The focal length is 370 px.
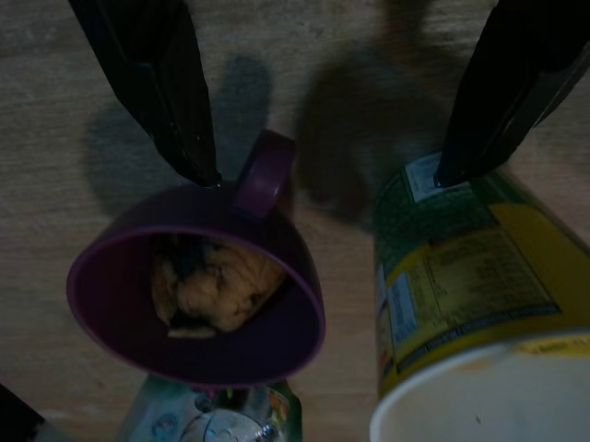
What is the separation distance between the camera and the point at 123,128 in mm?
157

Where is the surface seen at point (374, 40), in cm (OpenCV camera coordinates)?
(2.8, -6.8, 13.0)

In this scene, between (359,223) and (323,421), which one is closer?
(359,223)

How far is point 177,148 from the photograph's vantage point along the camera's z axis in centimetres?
8.4

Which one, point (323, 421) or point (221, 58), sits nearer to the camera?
point (221, 58)

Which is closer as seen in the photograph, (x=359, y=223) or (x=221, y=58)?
(x=221, y=58)

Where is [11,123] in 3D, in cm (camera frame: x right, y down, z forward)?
(-12.5, -4.6, 15.8)

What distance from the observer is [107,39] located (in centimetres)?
6.1

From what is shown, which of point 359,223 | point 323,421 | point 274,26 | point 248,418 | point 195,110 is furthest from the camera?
point 323,421

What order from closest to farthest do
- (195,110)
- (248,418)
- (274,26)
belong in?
(195,110) → (274,26) → (248,418)

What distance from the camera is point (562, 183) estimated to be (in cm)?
16.4

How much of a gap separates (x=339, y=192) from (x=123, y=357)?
0.122 m

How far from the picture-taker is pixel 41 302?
23.7cm

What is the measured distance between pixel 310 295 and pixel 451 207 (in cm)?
5.8

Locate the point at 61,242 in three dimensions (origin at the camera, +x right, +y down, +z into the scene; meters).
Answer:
(-0.131, 0.008, 0.201)

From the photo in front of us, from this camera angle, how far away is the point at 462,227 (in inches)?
4.37

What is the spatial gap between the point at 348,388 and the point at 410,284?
20.6 centimetres

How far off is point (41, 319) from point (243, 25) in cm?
23.8

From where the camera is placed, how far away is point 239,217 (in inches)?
5.12

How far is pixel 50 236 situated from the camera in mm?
199

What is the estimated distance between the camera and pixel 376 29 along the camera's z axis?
0.128 m

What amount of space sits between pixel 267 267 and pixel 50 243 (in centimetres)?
13.3

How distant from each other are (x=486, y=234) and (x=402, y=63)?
71mm
